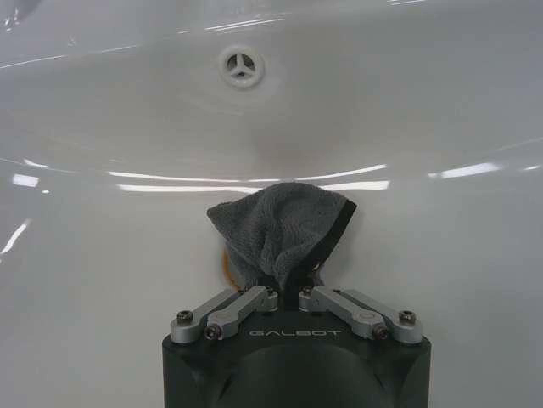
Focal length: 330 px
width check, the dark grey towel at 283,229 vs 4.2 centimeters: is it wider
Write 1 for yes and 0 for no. 1
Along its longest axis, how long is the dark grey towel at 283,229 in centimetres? approximately 8.0 centimeters
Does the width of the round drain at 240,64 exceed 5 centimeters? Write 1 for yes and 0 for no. 0
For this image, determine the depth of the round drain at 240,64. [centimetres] approximately 19.5 centimeters
